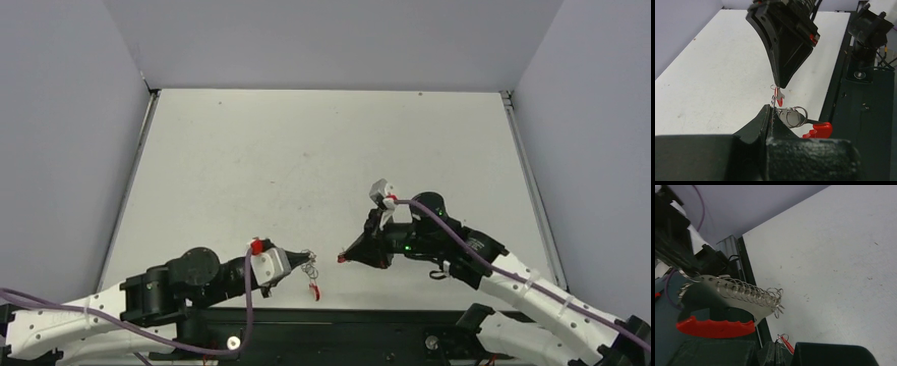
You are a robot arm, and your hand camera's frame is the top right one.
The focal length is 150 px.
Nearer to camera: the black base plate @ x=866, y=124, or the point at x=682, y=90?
black base plate @ x=866, y=124

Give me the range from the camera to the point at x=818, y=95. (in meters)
0.44

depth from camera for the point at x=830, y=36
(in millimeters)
554

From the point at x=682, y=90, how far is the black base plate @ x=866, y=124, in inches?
25

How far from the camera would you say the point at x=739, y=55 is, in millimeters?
608

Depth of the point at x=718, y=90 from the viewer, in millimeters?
533

